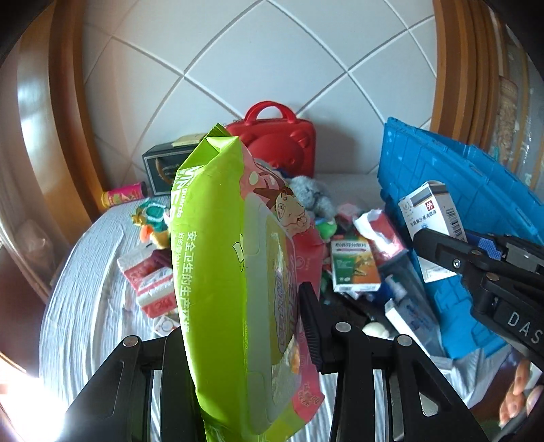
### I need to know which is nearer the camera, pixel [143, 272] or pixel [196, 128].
pixel [143, 272]

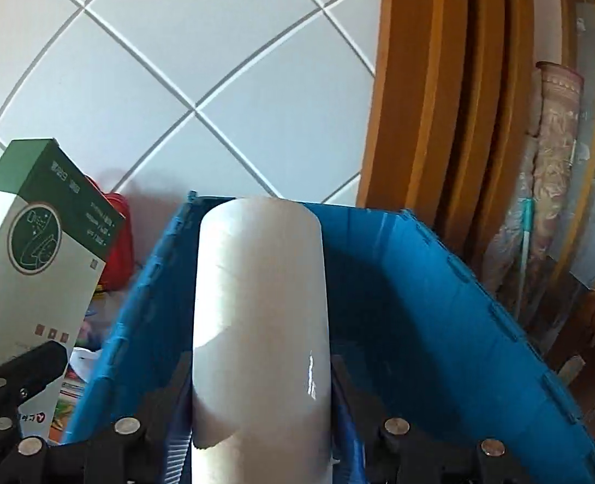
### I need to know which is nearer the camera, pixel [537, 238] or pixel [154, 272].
pixel [154, 272]

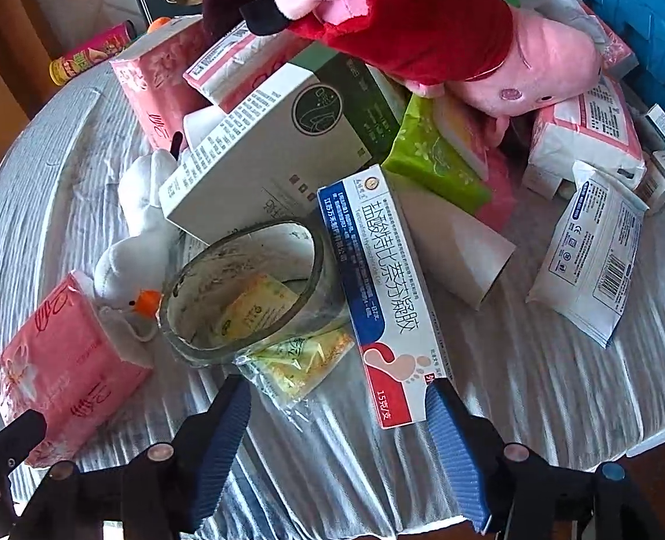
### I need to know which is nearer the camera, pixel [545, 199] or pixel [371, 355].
pixel [371, 355]

